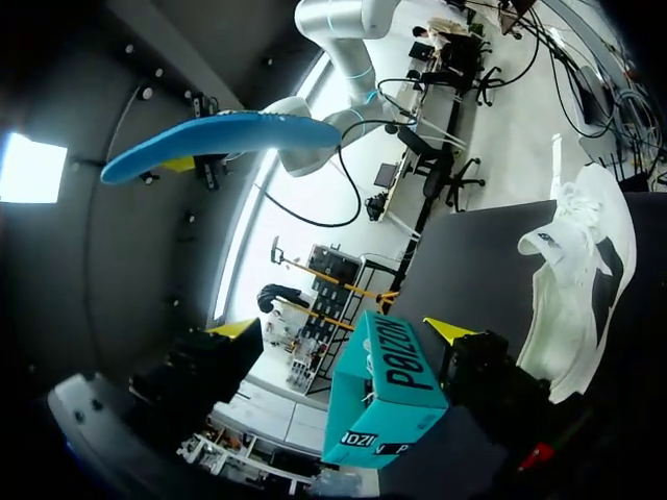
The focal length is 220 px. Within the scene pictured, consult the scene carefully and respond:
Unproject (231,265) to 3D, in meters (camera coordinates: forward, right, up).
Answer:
(3.129, -1.657, -0.312)

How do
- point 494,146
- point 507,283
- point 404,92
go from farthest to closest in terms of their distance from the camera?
point 404,92 → point 494,146 → point 507,283

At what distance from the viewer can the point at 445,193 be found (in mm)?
2685

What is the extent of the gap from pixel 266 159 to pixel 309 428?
155.26 inches

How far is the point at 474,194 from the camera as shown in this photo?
6.206 feet

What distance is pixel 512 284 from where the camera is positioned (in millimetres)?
289

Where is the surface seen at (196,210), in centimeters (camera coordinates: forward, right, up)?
(302.4, -232.1, 55.7)

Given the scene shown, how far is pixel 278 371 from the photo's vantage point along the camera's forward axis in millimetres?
3248

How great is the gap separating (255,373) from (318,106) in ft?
14.64

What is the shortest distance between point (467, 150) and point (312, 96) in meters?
2.57

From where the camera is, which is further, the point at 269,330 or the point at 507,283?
the point at 269,330

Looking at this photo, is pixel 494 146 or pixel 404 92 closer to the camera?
pixel 494 146

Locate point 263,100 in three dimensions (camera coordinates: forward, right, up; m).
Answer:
(2.879, -1.233, 2.367)

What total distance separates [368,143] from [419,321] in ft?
10.02

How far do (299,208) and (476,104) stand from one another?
10.366 ft

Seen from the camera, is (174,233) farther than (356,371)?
Yes

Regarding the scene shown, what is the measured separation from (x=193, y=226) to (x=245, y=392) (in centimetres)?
274.1

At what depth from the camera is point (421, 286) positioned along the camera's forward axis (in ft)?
2.30

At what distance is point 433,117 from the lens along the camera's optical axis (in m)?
2.96

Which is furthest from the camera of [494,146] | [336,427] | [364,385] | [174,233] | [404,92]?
[404,92]

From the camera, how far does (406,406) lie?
286 millimetres

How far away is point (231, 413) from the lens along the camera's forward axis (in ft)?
6.50

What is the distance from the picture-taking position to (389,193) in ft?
8.77
